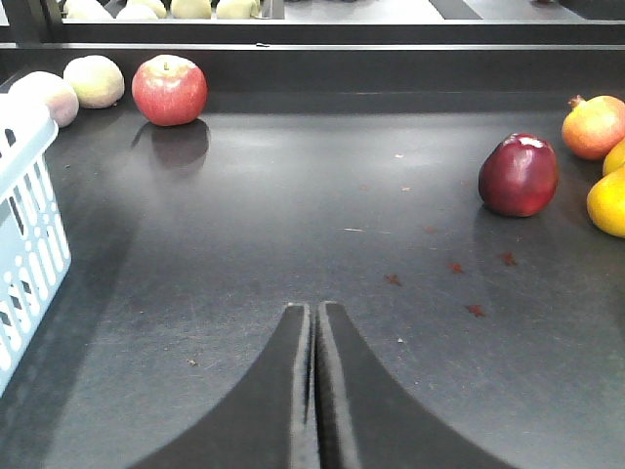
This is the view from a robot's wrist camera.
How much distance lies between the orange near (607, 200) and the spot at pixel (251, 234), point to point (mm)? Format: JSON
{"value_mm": 362}
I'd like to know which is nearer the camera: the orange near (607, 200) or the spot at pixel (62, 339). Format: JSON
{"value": "spot at pixel (62, 339)"}
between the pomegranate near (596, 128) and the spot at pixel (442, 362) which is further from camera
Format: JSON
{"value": "pomegranate near (596, 128)"}
